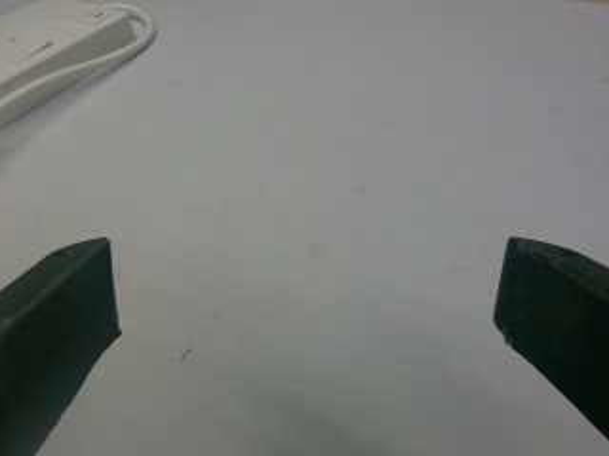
Distance from camera to the surface at (547,225): does it exceed 11 centimeters? -> Yes.
Depth reading at the surface at (240,339), in cm? -> 15.0 centimeters.
Say whether the surface at (35,333) is located less than 4 centimeters from the camera that shot this. -> No.
Estimate depth: the surface at (158,291). (Unit: cm) -> 16.3 centimeters.
Distance, the surface at (35,333) to the surface at (240,339), in cm? -> 9.3 centimeters.
